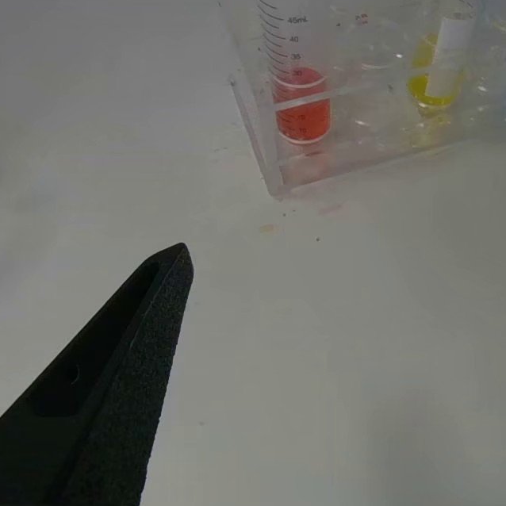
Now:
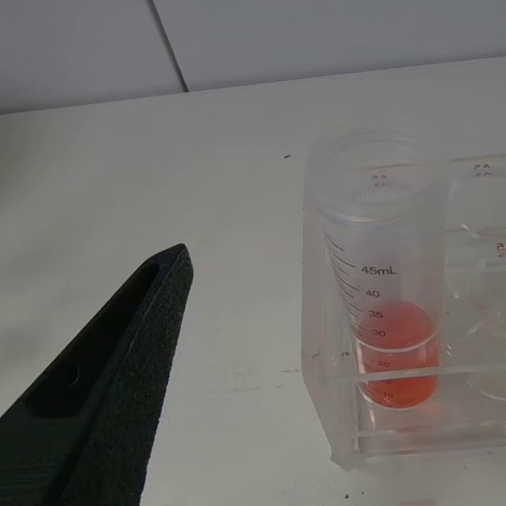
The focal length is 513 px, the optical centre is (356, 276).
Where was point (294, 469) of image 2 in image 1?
[244, 207]
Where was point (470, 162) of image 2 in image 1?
out of view
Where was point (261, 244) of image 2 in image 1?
[163, 61]
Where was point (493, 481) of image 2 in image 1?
[375, 186]
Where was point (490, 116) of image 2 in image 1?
out of view
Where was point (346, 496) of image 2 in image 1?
[284, 214]
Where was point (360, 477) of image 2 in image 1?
[290, 201]
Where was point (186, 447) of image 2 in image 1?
[159, 212]
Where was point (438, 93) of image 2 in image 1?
out of view
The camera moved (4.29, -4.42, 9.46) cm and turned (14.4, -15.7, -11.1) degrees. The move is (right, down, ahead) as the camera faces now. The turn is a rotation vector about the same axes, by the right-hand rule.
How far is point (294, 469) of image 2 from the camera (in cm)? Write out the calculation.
Match in image 1: (244, 207)
Lens distortion: small
Corrected for the turn = (244, 207) rotated by (-14.4, 15.7, 11.1) degrees = (389, 330)
Shift in y = 330 - 469 = -139 px
Pixels from centre = 330 - 276 = 54 px
Depth = (focal length · move down - pixels from centre · move ahead) / shift = (513 · (-4.42) - 54 · 9.46) / (-139) = (-2267.46 - 510.84) / (-139) = -2778.3 / (-139) = 20.0 cm
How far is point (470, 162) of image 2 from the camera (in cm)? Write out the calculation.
Match in image 1: out of view, so can't triangulate
Depth ≈ 29.3 cm
